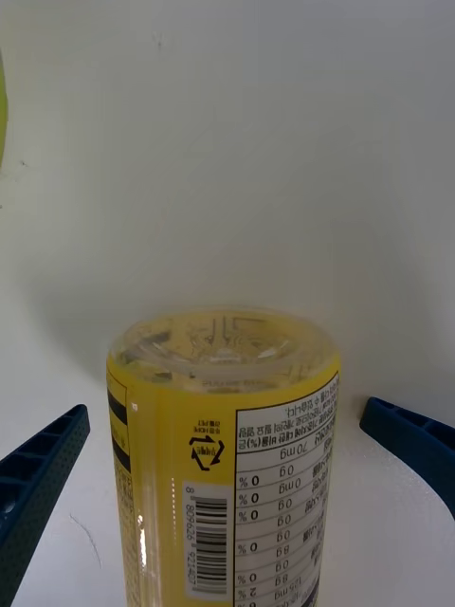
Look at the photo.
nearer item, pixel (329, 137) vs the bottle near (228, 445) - The bottle near (228, 445).
